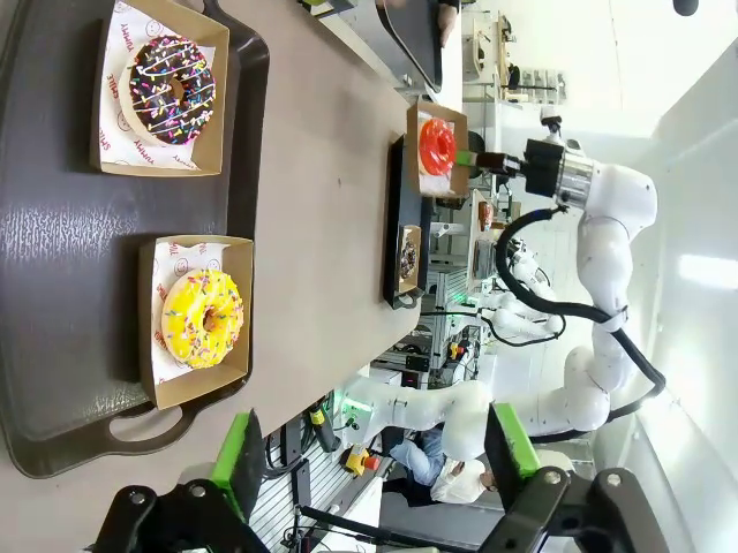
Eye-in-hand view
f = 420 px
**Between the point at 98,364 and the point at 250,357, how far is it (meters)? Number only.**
0.179

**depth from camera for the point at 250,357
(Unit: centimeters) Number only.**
43.8

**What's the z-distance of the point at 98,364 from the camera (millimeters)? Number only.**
285

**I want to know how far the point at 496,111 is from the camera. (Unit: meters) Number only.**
3.838

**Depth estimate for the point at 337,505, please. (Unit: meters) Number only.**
1.119

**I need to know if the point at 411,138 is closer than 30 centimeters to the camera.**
No

